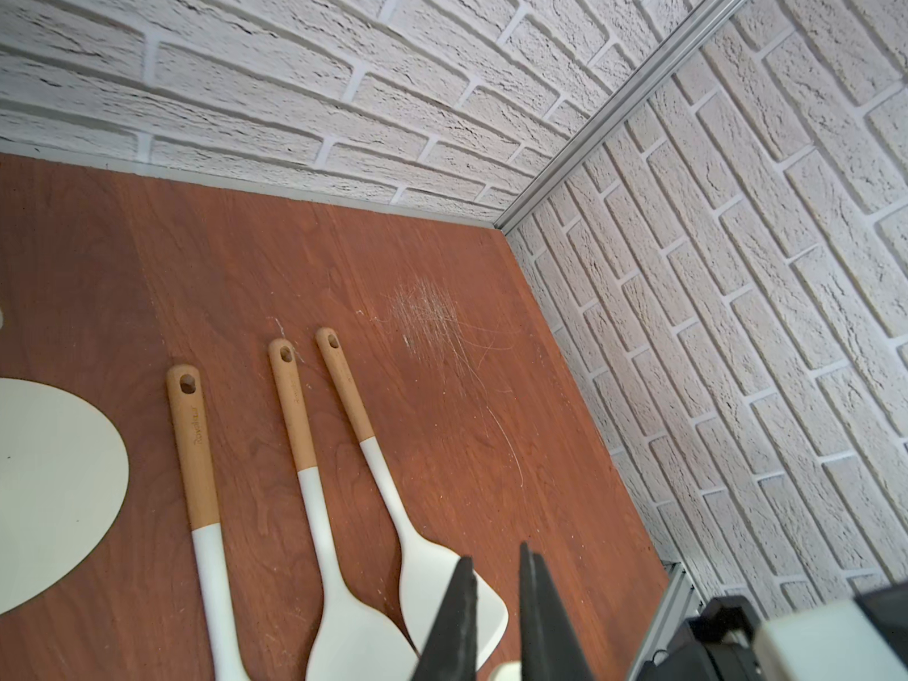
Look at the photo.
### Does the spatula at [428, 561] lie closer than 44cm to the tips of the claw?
Yes

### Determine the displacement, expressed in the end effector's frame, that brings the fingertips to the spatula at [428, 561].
7.4cm left, then 26.7cm down, then 19.5cm forward

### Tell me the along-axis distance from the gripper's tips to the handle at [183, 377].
20.9cm

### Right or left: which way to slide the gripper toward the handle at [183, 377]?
Left

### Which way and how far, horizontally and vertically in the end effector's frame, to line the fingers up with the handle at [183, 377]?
26.2cm left, then 7.1cm down

